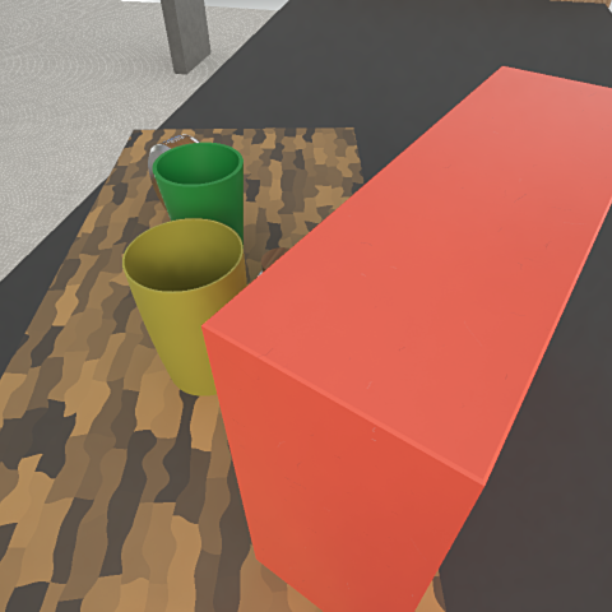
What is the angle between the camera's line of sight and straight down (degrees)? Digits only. 45
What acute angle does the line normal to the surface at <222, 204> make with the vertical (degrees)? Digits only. 84
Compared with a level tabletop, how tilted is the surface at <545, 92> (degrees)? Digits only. 0
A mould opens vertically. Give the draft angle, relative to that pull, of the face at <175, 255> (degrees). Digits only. 1
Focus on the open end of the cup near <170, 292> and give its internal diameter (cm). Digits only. 6.8
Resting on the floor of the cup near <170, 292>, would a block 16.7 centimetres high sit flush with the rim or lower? No
